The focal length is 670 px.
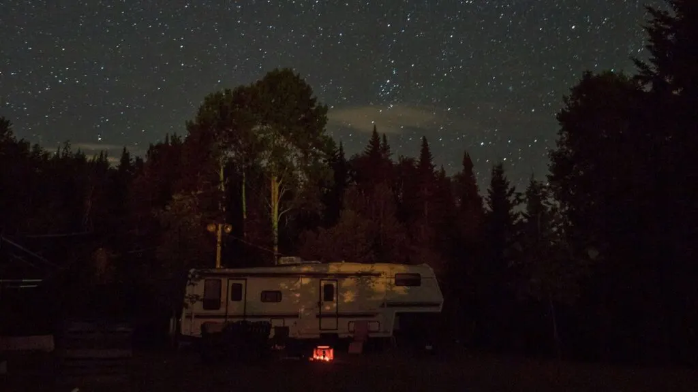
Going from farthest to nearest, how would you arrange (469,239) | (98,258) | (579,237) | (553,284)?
(98,258) > (469,239) > (579,237) > (553,284)

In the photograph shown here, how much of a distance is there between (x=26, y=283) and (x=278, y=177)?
1468 centimetres

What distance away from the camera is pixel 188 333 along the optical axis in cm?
1945

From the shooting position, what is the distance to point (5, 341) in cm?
1855

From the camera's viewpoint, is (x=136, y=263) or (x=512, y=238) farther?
(x=136, y=263)

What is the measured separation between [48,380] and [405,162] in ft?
163

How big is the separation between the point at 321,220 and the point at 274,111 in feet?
23.1

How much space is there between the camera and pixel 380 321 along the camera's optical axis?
20.0m

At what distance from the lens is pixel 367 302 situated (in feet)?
65.5

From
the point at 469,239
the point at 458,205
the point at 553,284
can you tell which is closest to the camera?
the point at 553,284

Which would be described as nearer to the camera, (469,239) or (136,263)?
(469,239)

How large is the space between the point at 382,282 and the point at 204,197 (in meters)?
14.8

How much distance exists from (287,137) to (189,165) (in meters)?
5.31

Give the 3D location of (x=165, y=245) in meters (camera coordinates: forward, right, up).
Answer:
(29.88, -8.18, -2.21)

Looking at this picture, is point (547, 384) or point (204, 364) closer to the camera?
point (547, 384)

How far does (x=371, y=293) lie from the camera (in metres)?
20.0

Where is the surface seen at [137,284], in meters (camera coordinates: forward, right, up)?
(27.25, -8.63, -3.63)

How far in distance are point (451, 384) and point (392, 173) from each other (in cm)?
4321

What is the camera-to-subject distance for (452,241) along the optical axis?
27.3m

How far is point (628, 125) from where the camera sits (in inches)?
866

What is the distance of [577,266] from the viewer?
1323 centimetres

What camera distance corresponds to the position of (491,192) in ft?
92.6

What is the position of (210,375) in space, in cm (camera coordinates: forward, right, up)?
(1388, -288, -373)
